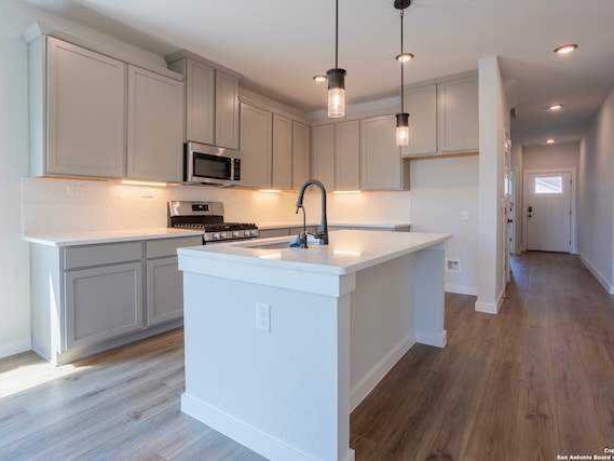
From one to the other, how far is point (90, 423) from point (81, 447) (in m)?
0.19

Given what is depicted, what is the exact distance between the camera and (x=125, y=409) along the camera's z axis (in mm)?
1977

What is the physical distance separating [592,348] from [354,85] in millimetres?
3561

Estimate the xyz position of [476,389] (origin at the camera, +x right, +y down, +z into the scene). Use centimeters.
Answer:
(104, 97, 222)

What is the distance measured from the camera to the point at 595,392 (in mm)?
2173

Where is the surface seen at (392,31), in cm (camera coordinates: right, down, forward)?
(73, -170, 310)

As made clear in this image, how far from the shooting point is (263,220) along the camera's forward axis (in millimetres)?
5113

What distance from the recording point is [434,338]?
9.54ft

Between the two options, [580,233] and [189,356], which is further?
[580,233]

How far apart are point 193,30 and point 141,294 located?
2258mm

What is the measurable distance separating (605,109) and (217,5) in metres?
5.29

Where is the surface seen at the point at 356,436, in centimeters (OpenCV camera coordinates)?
(24, 100, 175)

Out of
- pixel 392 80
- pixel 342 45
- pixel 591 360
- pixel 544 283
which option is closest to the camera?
pixel 591 360

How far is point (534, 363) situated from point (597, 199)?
4.58 meters

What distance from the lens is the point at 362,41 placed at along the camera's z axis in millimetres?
3279

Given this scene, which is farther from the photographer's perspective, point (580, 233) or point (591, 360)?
point (580, 233)

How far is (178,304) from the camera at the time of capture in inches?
127

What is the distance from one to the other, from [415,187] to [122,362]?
397 centimetres

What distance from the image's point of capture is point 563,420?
189 cm

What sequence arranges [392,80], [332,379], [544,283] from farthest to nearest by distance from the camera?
[544,283]
[392,80]
[332,379]

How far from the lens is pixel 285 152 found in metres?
4.97

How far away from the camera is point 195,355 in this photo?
6.22ft

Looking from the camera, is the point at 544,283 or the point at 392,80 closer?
the point at 392,80
